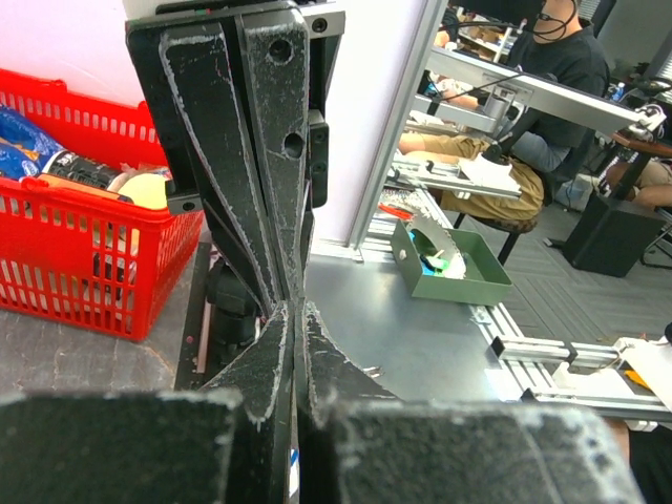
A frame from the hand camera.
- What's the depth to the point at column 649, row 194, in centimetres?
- 311.2 cm or so.
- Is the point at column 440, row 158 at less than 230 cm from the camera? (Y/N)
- Y
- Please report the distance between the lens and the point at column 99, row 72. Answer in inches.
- Approximately 28.4 in.
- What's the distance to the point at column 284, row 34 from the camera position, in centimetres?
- That's 14.7 cm.
